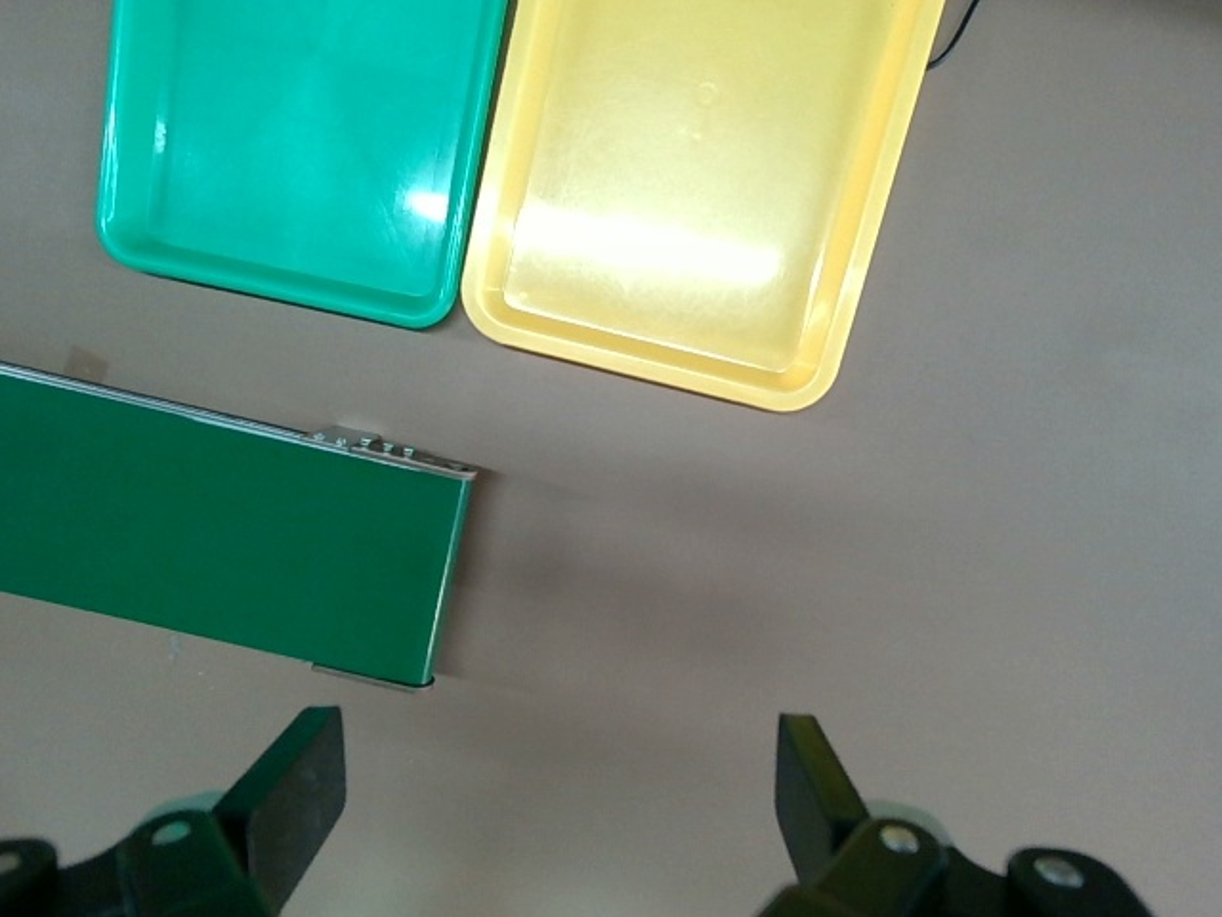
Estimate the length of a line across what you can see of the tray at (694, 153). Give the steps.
Physical size ≈ 26.3 cm
Opposite edges: (495, 116), (881, 211)
Size in the image = √((881 − 495)² + (211 − 116)²) = 398 px
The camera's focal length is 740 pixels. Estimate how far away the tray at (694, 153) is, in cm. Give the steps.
Distance = focal length × physical size ÷ size in the image = 740 × 26.3 ÷ 398 = 48.9 cm
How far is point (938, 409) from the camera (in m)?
0.537
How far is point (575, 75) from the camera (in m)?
0.503
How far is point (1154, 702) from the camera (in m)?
0.571
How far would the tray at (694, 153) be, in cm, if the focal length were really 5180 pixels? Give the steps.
Distance = focal length × physical size ÷ size in the image = 5180 × 26.3 ÷ 398 = 342.3 cm
